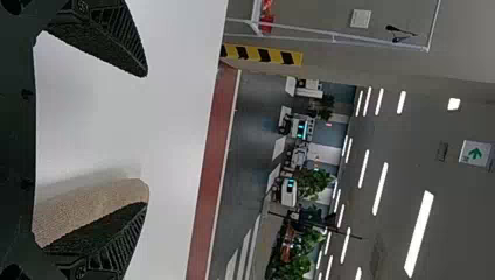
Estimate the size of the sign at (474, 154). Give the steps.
Actual size ≈ 22.6 cm
Opposite edges: (473, 165), (477, 142)
Size in pixels = √((477 − 473)² + (165 − 142)²) = 23 px
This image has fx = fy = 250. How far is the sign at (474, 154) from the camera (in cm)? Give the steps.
Distance from the camera = focal length × actual size / size in pixels = 250 × 22.6 / 23 = 245.7 cm
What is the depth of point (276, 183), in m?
7.85
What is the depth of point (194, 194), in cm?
55.0
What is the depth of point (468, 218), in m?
2.61
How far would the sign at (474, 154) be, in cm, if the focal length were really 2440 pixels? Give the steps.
Distance from the camera = focal length × actual size / size in pixels = 2440 × 22.6 / 23 = 2397.6 cm
